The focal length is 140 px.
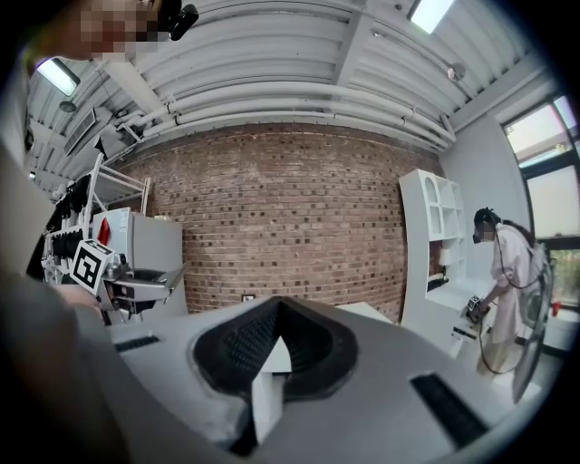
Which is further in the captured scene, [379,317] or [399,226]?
[399,226]

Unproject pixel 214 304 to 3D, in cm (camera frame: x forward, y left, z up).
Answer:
(103.7, 62.6, -64.1)

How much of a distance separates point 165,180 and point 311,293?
1.777 m

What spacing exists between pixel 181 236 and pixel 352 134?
6.386ft

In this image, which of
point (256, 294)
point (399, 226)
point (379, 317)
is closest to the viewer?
point (379, 317)

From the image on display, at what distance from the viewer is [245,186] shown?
111.4 centimetres

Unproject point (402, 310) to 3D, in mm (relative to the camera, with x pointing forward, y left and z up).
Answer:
(1101, -1274, -859)

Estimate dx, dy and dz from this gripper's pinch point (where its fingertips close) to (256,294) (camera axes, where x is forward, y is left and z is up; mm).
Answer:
(958, 233, -463)

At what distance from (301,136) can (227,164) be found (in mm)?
755

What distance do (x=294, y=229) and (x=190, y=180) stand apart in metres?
1.067

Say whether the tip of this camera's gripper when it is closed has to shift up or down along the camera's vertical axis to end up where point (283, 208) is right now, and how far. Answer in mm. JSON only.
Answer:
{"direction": "up", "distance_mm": 241}

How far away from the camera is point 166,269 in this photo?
789mm

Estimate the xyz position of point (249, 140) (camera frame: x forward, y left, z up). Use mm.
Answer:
(1145, 345, 866)

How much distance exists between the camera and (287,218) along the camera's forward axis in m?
1.113

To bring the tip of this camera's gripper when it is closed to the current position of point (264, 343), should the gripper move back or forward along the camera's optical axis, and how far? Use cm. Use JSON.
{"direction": "back", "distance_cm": 1.9}

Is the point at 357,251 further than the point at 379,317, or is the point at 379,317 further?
the point at 357,251

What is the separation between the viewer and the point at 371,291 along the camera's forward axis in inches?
43.48

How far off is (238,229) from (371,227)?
1.171 meters

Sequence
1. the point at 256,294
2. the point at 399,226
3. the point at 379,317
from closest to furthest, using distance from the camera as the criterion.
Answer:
the point at 379,317, the point at 256,294, the point at 399,226

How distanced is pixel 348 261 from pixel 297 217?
1.918 ft

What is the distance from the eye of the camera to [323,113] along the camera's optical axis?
104.2 centimetres

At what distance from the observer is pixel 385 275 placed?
3.674 feet

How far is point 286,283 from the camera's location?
1.081 m

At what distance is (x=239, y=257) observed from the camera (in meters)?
1.077

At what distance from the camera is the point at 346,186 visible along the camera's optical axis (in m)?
1.155

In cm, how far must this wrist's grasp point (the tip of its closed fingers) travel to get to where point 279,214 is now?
102.6
